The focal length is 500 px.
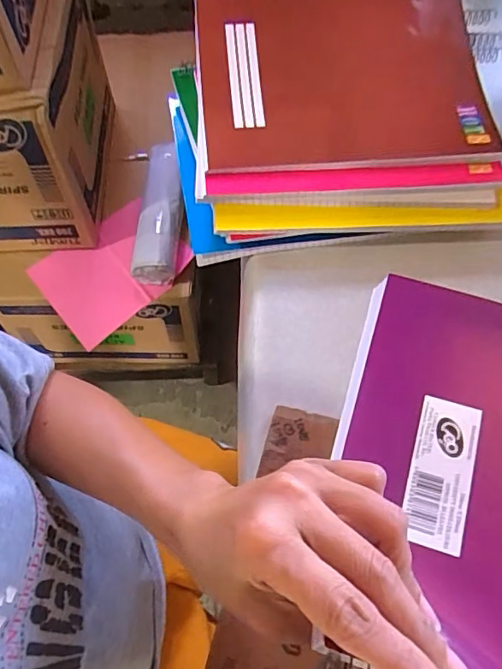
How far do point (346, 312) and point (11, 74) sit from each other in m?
0.598

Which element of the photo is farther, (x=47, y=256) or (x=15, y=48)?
(x=47, y=256)

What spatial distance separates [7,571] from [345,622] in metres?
0.177

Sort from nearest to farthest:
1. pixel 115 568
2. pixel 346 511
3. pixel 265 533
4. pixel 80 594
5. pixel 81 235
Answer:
pixel 265 533
pixel 346 511
pixel 80 594
pixel 115 568
pixel 81 235

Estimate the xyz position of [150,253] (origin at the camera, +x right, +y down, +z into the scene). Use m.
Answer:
(-0.184, -0.137, 0.912)

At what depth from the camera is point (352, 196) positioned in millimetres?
449

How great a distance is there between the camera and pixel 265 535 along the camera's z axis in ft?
0.577

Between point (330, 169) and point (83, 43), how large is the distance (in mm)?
699

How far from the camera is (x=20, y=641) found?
0.798 ft

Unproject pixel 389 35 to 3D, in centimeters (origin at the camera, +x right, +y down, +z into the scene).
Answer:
(13.4, -29.1, 56.9)

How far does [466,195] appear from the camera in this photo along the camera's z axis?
46.1 centimetres

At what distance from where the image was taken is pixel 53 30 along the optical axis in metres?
0.797

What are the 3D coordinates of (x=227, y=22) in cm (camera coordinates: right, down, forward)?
(-2.5, -27.1, 49.4)

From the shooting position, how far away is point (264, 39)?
23.12 inches

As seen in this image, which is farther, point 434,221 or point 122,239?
point 122,239

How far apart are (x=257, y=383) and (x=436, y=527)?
0.200 meters

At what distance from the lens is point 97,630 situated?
32.4cm

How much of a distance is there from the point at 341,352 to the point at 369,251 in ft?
0.347

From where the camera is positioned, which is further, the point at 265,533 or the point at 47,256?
the point at 47,256

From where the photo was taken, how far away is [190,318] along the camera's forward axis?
1.010 meters

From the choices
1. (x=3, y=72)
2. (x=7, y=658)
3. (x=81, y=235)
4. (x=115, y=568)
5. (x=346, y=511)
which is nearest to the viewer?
(x=346, y=511)

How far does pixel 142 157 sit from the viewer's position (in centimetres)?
108.0

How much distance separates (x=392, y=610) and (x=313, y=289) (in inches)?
12.16
